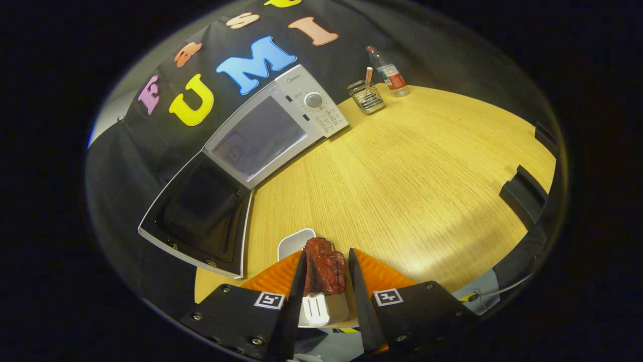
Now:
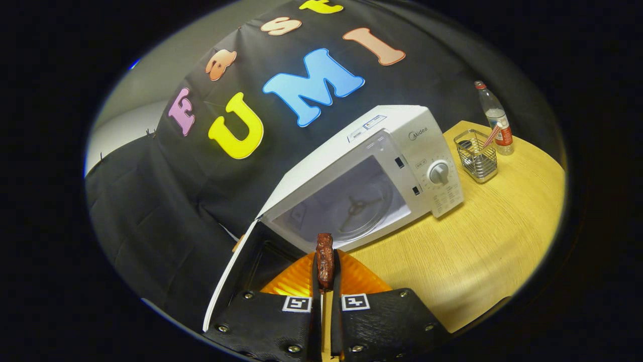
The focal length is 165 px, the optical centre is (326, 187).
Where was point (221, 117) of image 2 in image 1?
[181, 95]
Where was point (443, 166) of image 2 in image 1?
[316, 96]
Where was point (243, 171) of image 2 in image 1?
[196, 135]
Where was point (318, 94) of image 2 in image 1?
[258, 70]
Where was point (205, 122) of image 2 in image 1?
[167, 101]
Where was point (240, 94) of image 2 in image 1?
[198, 75]
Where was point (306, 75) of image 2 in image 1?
[251, 57]
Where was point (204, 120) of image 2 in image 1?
[167, 99]
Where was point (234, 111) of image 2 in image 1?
[192, 88]
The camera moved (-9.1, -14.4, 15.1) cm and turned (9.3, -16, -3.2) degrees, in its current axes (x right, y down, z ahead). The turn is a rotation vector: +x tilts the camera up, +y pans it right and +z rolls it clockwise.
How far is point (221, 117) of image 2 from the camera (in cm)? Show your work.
Same point in image 1: (181, 95)
Lens distortion: too large to triangulate
Depth ≈ 62.2 cm
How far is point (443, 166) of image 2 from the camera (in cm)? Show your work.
Same point in image 1: (316, 96)
Lens distortion: too large to triangulate
Depth ≈ 20.2 cm
